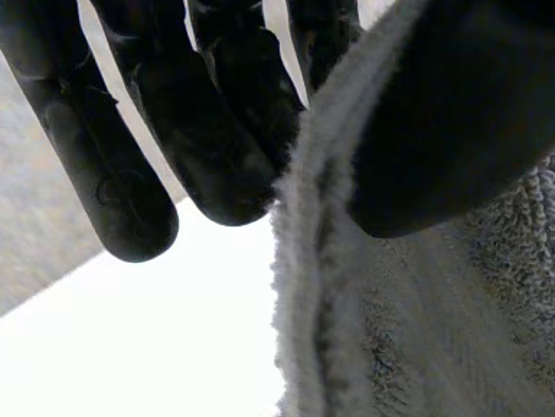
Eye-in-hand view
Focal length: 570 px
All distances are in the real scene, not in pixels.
The straight-line distance between the spot at pixel (55, 179) and the spot at pixel (216, 253) is 21.0 centimeters.
Of the spot at pixel (48, 271) and the spot at pixel (216, 253), the one sitting further away is the spot at pixel (48, 271).
Between the spot at pixel (3, 67) and the spot at pixel (203, 259), the distance is 27.3 centimeters.
Seen from the camera, the spot at pixel (55, 179) lies at a depth of 60.2 centimeters.
The distance from the camera to the spot at pixel (55, 170) is 60.1 centimeters.
Checking the spot at pixel (163, 409) against the spot at pixel (203, 259), the one with less depth is the spot at pixel (163, 409).
